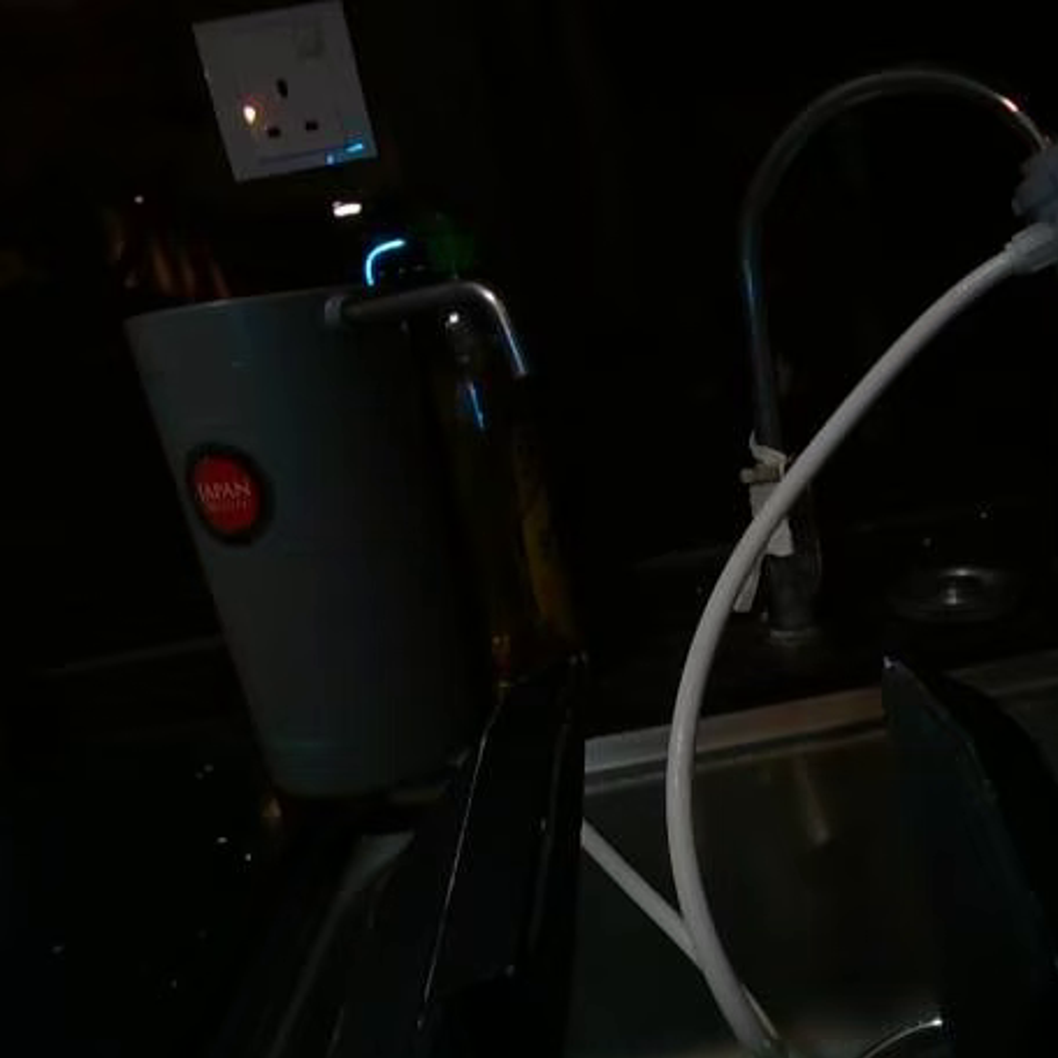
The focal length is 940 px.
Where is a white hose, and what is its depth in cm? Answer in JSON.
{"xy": [1033, 249], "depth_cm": 41.5}
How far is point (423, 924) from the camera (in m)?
0.067
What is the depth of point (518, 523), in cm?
52.6
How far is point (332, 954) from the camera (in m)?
0.417
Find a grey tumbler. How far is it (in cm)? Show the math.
Location: (295, 418)
Edge pixels: (256, 299), (409, 780)
Span in pixels = sqrt((409 - 256)**2 + (780 - 299)**2) = 505 px
Real span ~ 24.8 cm
Depth = focal length * real span / span in pixels = 940 * 24.8 / 505 = 46.2 cm
